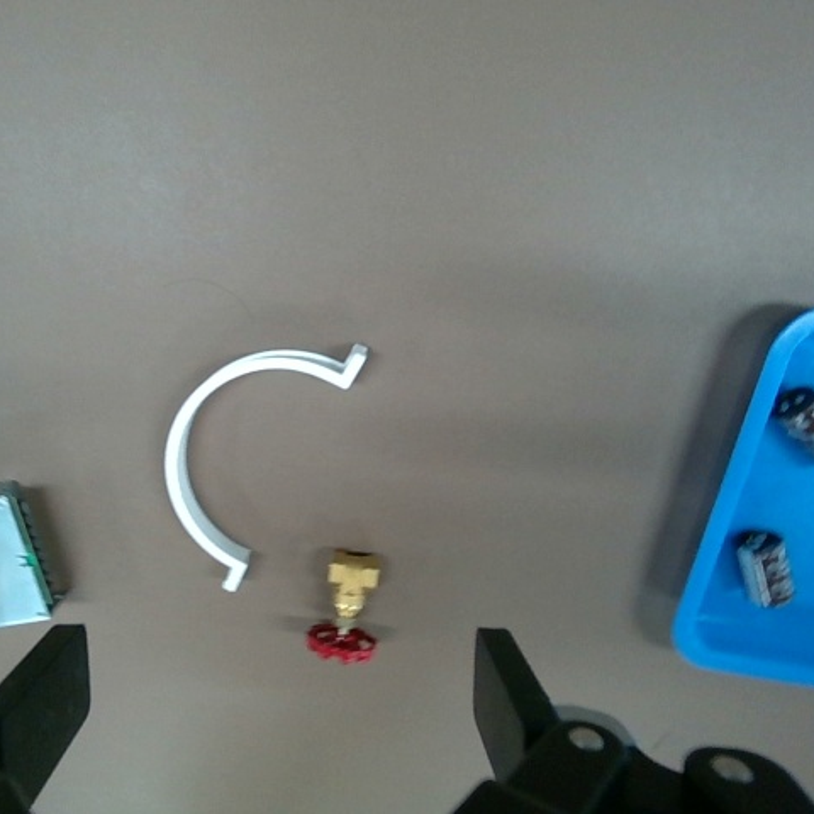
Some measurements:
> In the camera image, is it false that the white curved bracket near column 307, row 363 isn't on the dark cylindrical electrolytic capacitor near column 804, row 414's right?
no
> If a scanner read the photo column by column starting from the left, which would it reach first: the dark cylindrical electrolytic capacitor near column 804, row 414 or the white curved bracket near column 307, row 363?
the white curved bracket
